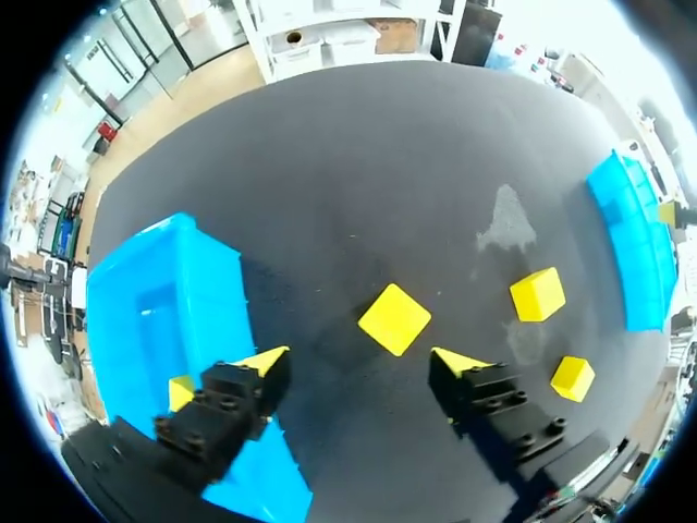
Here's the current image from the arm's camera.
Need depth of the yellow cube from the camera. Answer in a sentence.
The picture puts the yellow cube at a depth of 12.0 cm.

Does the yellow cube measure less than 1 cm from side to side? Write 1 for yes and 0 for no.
0

